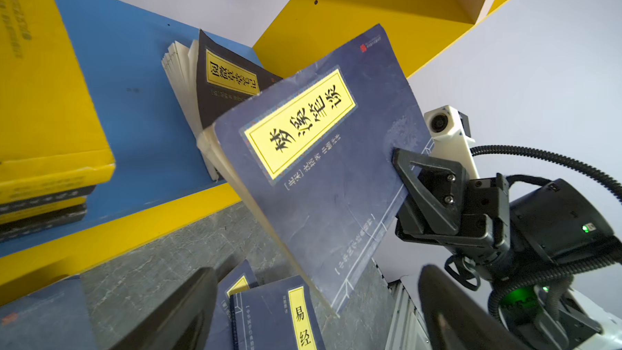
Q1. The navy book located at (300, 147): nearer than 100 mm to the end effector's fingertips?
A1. yes

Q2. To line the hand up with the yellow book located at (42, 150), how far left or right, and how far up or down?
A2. left by 107 mm / up by 46 mm

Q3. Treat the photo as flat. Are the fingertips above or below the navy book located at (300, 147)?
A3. below

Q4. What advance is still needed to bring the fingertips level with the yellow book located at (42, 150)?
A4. 20 mm

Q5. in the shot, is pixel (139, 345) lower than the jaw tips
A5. yes

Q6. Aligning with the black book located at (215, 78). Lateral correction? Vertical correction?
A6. left by 98 mm / up by 40 mm

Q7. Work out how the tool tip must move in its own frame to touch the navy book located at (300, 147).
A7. left by 6 mm / up by 29 mm / forward by 55 mm

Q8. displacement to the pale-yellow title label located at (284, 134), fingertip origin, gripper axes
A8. left by 15 mm / up by 37 mm / forward by 53 mm

